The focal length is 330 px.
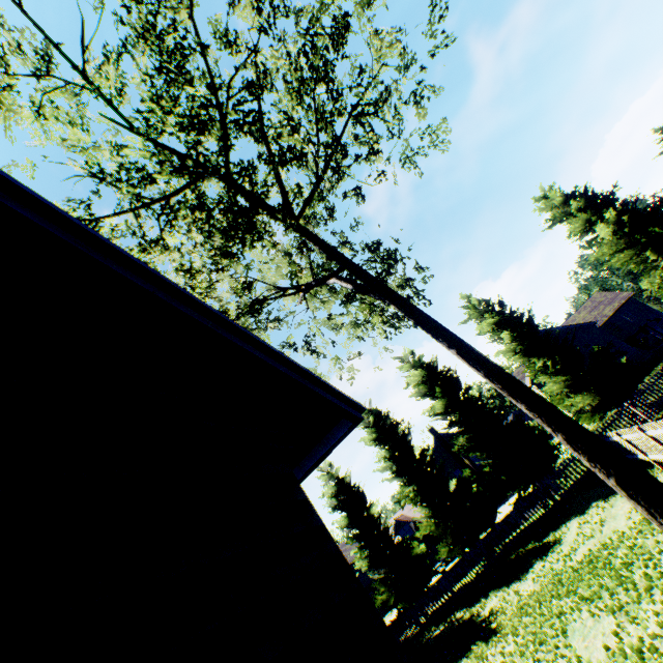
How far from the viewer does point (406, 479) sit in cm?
2200

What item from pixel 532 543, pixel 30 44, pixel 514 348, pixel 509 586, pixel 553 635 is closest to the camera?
pixel 553 635

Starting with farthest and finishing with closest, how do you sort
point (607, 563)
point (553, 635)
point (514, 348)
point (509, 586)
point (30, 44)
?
point (514, 348)
point (509, 586)
point (30, 44)
point (607, 563)
point (553, 635)

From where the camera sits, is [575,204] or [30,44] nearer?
[30,44]

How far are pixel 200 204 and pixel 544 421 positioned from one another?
12.6m

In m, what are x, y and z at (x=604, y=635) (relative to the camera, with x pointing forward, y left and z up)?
(5.97, -4.92, -5.48)

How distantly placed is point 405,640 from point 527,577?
451 inches

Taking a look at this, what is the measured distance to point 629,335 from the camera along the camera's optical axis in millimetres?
46656

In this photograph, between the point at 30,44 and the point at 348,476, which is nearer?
the point at 30,44

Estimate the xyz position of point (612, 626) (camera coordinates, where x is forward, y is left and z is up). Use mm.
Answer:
(6008, -5097, -5341)

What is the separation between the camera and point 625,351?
38312 millimetres

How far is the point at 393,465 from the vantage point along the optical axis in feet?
73.5

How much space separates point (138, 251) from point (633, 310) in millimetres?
61117

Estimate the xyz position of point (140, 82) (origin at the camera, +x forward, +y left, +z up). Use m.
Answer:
(12.00, 6.92, 9.02)

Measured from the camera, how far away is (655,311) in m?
46.2

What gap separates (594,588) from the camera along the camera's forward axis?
24.1 feet

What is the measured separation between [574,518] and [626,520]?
4.53 m

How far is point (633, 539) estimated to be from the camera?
312 inches

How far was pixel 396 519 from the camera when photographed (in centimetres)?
4641

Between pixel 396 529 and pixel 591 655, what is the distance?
151 ft

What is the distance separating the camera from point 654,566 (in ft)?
21.2

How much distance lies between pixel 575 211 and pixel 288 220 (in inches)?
870

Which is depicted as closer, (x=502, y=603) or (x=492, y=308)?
(x=502, y=603)
